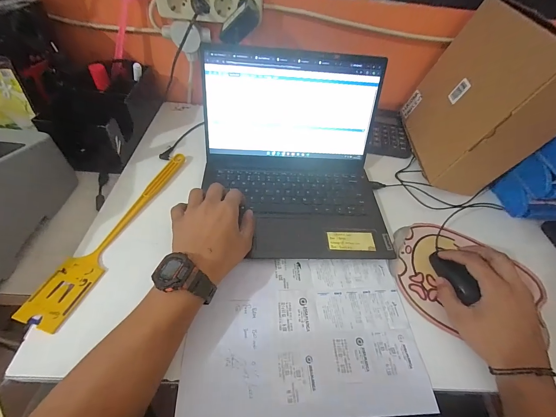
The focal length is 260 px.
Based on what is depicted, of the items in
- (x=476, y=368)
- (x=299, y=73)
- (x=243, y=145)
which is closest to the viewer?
(x=476, y=368)

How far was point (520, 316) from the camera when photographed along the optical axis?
0.309 metres

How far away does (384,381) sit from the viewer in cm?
31.5

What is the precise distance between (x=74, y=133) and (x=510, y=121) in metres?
0.778

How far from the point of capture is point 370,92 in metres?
0.484

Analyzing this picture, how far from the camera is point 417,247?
439 millimetres

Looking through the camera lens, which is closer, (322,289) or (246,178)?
(322,289)

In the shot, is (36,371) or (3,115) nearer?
(36,371)

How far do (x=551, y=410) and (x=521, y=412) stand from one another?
0.090 ft

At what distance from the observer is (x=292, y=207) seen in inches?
18.15

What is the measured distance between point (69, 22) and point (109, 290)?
53.3cm

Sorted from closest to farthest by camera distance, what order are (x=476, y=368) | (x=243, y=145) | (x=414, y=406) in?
(x=414, y=406), (x=476, y=368), (x=243, y=145)

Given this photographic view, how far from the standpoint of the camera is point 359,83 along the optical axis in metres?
0.475

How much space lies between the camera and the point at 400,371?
0.322 m

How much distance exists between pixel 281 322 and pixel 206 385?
11.3cm

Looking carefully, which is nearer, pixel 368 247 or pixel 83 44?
pixel 368 247

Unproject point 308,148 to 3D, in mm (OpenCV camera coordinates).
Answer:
(61, -120, 526)

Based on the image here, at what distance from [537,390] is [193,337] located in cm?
39.2

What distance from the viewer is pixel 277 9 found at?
533 millimetres

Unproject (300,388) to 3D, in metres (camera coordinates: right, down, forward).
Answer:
(0.026, 0.209, 0.307)

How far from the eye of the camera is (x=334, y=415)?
0.946 ft

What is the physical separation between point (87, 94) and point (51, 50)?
0.087 meters

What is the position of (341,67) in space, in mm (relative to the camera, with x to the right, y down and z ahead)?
(110, -244, 456)
